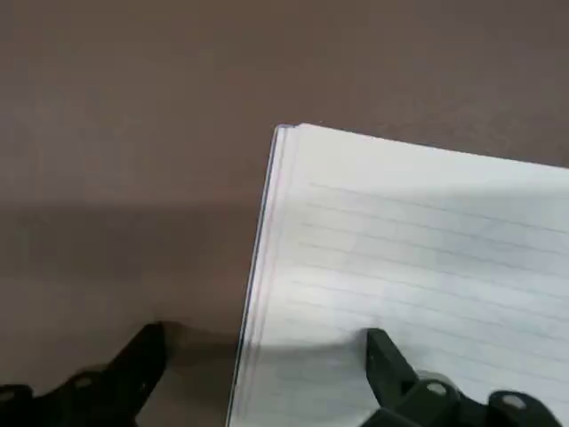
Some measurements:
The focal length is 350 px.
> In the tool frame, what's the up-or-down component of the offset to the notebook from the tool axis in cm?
Up by 4.2 cm
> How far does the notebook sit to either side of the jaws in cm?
Right by 6.7 cm
